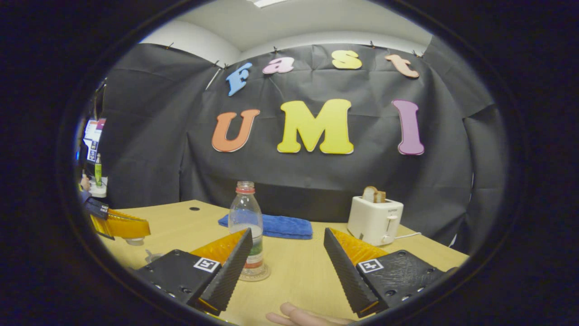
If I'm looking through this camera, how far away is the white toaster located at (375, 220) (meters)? 0.346 m
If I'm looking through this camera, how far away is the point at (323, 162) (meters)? 0.636 m
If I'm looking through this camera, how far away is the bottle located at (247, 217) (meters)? 0.215 m
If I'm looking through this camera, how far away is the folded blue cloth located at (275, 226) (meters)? 0.471 m
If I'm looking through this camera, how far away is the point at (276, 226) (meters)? 0.468 m
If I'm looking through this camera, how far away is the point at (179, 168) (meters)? 0.926 m
